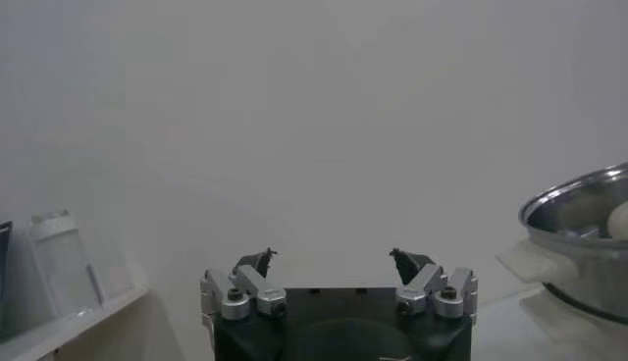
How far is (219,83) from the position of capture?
0.619 m

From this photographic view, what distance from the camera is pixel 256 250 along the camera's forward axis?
64.3 cm

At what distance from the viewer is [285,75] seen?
2.013 feet

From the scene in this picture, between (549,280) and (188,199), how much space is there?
0.582 metres

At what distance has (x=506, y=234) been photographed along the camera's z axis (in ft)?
2.065

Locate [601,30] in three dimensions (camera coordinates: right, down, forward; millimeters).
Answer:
(509, -269, 572)

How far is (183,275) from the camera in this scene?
2.132 feet

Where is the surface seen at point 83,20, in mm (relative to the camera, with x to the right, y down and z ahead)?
(-448, -312, 617)

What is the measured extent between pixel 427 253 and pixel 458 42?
0.405 metres

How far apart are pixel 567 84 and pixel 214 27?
0.672 m

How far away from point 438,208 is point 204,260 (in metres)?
0.474

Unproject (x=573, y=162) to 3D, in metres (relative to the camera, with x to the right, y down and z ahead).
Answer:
(0.496, -0.038, 0.614)

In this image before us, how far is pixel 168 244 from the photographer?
2.119ft

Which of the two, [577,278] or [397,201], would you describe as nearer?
[577,278]

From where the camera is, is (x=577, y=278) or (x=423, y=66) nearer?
(x=577, y=278)

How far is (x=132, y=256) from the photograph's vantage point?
2.131 feet

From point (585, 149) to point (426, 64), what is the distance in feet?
1.137

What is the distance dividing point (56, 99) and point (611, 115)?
1.061 m

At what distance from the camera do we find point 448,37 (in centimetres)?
59.6

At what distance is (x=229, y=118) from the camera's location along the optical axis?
0.624m
